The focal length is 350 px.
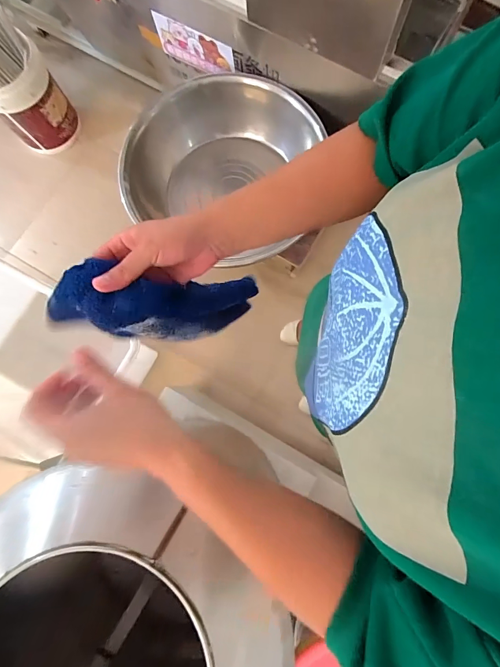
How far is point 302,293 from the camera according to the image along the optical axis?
132.3 cm

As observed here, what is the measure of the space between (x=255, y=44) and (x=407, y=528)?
126.2 cm

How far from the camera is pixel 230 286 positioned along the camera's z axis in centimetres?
44.2

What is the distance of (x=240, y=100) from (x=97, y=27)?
28.10 inches

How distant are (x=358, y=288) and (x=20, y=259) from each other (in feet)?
5.099

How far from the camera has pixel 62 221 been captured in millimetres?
1452

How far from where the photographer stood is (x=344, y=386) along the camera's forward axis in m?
0.253

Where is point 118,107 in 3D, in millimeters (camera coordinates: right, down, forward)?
(-597, -1054, 1583)

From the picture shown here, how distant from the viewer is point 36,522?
1.525ft

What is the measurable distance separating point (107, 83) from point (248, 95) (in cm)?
87.9

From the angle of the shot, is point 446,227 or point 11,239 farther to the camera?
point 11,239

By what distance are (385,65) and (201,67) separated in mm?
684

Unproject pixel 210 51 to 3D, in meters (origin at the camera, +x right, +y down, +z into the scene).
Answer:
(-0.124, -0.930, 1.084)

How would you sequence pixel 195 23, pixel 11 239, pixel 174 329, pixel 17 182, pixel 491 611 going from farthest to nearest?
pixel 11 239 → pixel 17 182 → pixel 195 23 → pixel 174 329 → pixel 491 611

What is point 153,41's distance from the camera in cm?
118.7

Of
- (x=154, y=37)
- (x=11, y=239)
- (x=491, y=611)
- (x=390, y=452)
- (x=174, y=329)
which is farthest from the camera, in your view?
(x=11, y=239)

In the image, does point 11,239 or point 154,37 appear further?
point 11,239

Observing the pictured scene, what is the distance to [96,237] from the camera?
1502mm

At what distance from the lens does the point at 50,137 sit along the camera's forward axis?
1.442 metres

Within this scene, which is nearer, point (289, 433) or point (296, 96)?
point (296, 96)

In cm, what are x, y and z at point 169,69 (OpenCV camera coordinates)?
(-30.6, -104.6, 131.7)

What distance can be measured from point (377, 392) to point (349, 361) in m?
0.035

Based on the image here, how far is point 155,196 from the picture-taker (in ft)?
3.435
